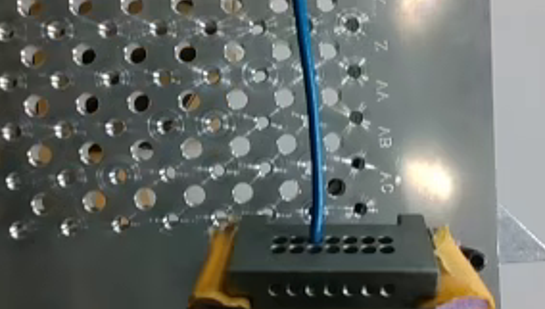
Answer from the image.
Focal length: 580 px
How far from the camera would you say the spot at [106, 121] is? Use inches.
roughly 9.6 in

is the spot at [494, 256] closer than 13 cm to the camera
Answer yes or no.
no

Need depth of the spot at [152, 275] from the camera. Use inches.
roughly 9.7 in

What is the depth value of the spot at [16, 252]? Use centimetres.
roughly 24.4 cm

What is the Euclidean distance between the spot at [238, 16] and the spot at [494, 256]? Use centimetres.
roughly 15.2 cm

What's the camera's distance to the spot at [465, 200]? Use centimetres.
roughly 24.9 cm

